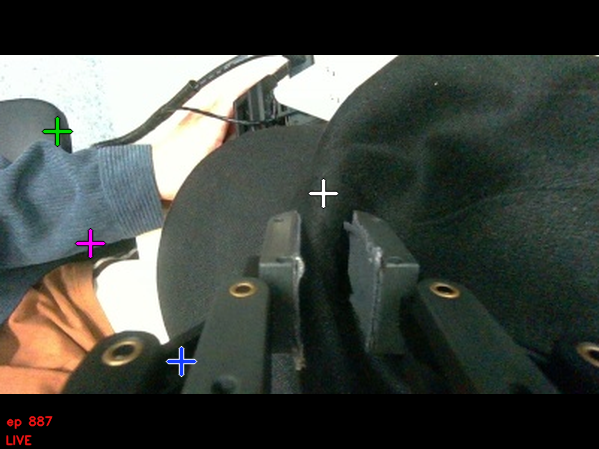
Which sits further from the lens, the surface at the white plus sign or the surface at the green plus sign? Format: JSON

{"result": "surface at the green plus sign"}

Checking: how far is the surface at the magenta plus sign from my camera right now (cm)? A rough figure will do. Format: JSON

{"result_cm": 31}

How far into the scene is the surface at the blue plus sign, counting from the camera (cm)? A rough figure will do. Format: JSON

{"result_cm": 7}

